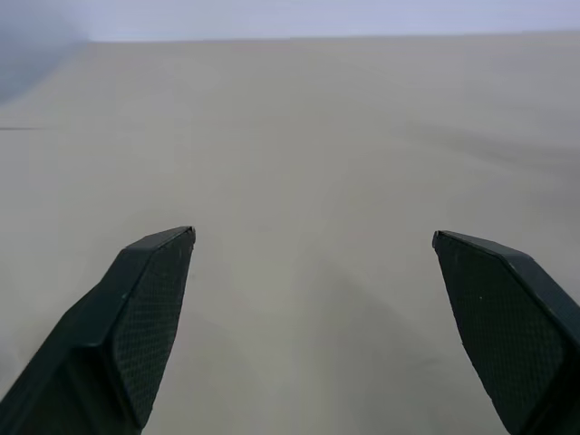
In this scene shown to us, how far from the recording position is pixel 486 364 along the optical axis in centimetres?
7.6

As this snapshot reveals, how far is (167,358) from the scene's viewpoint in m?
0.078

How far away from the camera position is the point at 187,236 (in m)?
0.096

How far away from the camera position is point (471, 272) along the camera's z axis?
83mm

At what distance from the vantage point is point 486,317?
76 millimetres

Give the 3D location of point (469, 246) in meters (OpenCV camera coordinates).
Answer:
(0.043, 0.007, 0.085)

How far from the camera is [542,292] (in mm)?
64

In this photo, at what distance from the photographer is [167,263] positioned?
0.262ft

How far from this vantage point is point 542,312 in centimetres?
6.1

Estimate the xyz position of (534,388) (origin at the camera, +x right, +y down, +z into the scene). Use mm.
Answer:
(44, 30, 63)

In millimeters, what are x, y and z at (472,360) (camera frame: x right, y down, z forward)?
(42, 33, 81)

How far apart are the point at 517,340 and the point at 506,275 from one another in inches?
0.48

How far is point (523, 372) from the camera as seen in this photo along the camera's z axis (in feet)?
0.215

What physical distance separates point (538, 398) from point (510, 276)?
2.2cm
